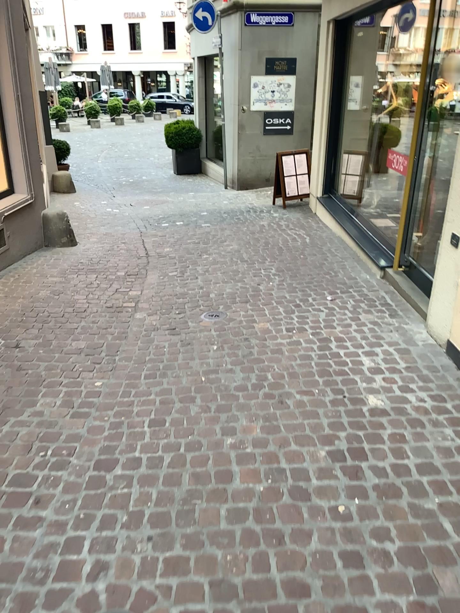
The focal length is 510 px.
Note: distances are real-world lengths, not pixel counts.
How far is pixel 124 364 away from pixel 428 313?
2094mm

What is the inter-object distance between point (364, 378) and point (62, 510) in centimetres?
176

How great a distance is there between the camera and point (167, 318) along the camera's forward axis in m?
3.93

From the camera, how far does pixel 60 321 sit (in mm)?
3869

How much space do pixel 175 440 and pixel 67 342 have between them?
4.65 ft

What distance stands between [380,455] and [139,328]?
80.8 inches

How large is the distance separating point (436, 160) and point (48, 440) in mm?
3402

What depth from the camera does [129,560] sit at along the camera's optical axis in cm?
177

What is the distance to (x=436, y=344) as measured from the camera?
3.35 meters

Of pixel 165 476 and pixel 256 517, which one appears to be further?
pixel 165 476

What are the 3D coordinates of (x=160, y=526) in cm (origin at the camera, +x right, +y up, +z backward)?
(-26, -85, -192)

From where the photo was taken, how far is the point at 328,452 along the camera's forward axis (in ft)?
7.60

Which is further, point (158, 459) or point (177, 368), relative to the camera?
point (177, 368)

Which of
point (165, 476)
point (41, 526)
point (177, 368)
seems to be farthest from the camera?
point (177, 368)

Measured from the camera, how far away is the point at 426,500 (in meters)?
2.01

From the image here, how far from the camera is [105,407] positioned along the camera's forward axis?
8.97 feet

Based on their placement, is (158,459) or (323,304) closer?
(158,459)

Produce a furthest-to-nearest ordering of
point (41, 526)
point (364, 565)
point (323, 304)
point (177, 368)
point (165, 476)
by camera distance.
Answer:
1. point (323, 304)
2. point (177, 368)
3. point (165, 476)
4. point (41, 526)
5. point (364, 565)

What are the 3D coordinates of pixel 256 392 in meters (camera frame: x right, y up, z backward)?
(0.15, -0.52, -2.85)

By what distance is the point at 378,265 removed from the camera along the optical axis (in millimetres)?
4844

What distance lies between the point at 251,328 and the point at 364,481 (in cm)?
172

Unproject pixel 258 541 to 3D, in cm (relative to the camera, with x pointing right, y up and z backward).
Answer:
(11, -87, -184)

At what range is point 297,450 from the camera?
2342 mm
